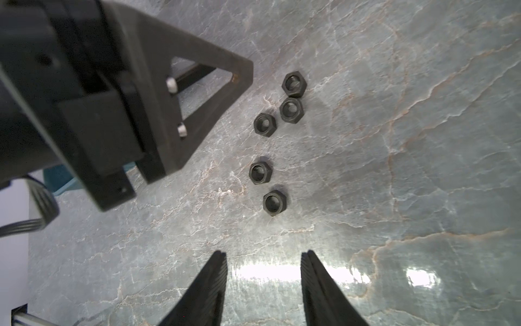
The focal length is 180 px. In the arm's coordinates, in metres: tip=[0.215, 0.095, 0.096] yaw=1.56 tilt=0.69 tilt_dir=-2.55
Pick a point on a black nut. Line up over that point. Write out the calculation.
Black nut: at (264, 125)
Where the gripper would land: (300, 225)
Gap right in the picture ~ -0.035 m
Gap up in the picture ~ 0.092 m
Picture right, in the arm's axes = (cos(yaw), sin(yaw)) = (cos(1.56), sin(1.56)) = (0.011, 1.000)
Picture up, in the arm's axes = (-sin(yaw), cos(yaw)) = (-1.000, 0.011)
Move = gap right * picture right + gap up * picture up = -0.035 * (0.011, 1.000) + 0.092 * (-1.000, 0.011) = (-0.092, -0.034) m
New position = tip + move = (0.215, 0.095) + (-0.092, -0.034) = (0.123, 0.061) m
Length of the move = sqrt((-0.092)**2 + (-0.034)**2) = 0.098 m
Lined up to begin with (within 0.02 m)? 0.098 >= 0.02, so no
